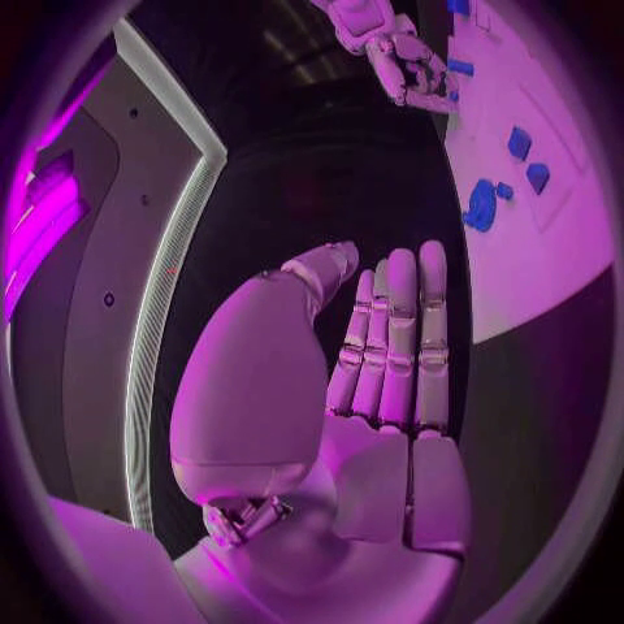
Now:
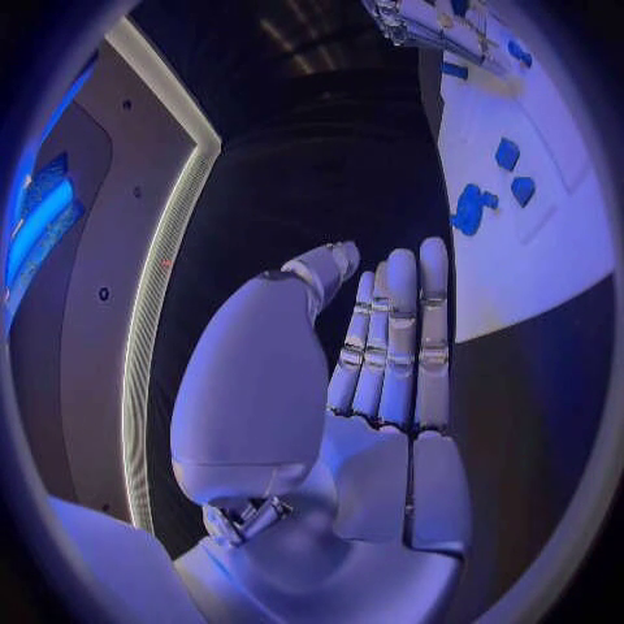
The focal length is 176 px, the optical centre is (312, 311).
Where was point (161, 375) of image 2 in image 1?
[165, 382]
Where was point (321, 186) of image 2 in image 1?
[327, 194]
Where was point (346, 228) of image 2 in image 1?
[351, 233]
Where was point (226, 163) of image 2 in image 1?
[232, 173]
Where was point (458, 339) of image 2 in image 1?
[475, 340]
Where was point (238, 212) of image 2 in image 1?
[244, 221]
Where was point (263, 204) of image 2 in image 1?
[269, 213]
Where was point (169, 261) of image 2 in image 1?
[175, 269]
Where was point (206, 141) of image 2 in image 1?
[211, 151]
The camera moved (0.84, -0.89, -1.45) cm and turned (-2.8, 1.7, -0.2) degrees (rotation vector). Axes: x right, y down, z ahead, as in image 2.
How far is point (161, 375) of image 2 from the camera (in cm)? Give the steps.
In image 1: (165, 382)
Lens distortion: too large to triangulate
Estimated depth ≈ 111.1 cm
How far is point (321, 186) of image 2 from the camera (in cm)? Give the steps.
In image 1: (327, 194)
Lens distortion: too large to triangulate
Estimated depth ≈ 86.0 cm
